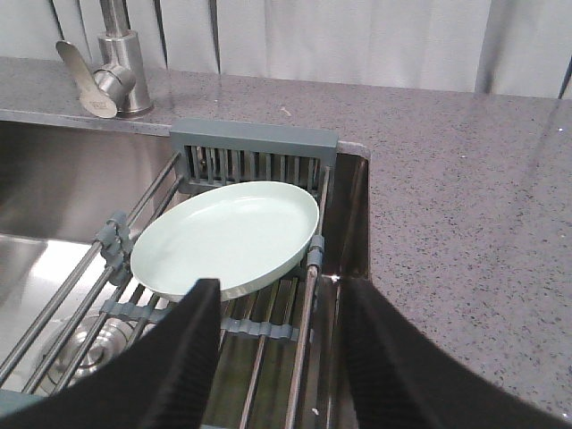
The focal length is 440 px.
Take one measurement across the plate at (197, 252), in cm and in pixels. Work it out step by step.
Real span ~ 17.6 cm
Edge pixels: (133, 274), (318, 212)
Span in pixels = sqrt((318 - 133)**2 + (274 - 212)**2) = 195 px
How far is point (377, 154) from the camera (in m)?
0.48
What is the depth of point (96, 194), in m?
0.60
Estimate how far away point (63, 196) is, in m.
0.60
